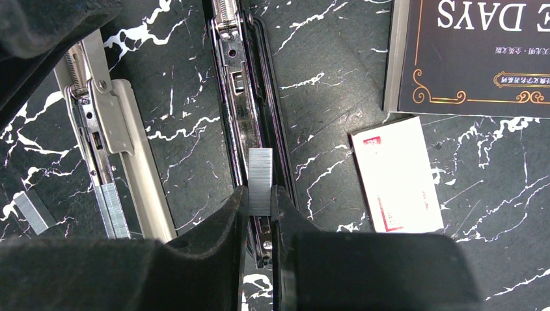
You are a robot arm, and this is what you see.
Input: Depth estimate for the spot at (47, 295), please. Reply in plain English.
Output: The camera sees the spot at (47, 295) at a depth of 3.0 cm.
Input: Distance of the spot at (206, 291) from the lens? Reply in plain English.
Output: The spot at (206, 291) sits 5.6 cm from the camera.
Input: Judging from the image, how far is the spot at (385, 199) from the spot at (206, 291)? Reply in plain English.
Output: The distance separating the spot at (385, 199) and the spot at (206, 291) is roughly 13.6 cm.
